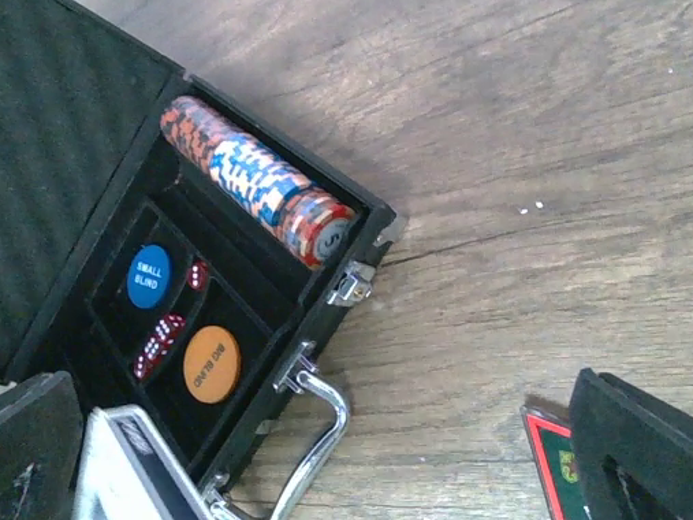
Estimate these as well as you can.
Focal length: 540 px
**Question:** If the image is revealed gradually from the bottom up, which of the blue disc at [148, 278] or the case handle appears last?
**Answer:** the blue disc

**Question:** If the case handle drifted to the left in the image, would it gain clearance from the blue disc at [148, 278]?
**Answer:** no

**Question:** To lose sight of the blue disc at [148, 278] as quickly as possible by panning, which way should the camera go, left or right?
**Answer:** right

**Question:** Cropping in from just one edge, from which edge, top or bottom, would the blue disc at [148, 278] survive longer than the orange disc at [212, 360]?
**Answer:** bottom

